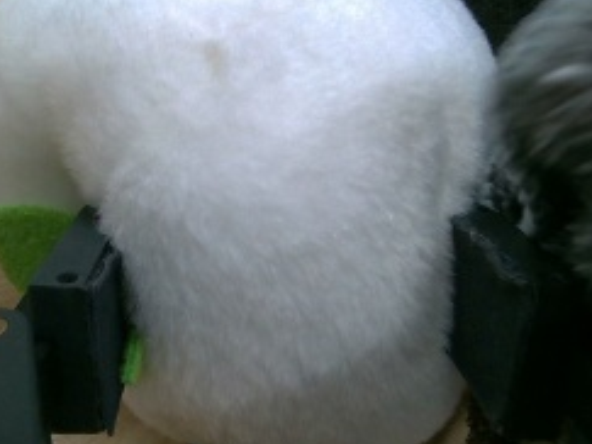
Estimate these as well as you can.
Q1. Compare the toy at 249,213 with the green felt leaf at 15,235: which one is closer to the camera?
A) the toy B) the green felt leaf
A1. A) the toy

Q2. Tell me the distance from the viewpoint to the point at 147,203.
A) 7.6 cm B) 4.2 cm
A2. A) 7.6 cm

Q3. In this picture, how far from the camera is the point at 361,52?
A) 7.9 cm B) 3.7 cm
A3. A) 7.9 cm

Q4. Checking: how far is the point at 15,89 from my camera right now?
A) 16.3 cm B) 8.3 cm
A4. B) 8.3 cm

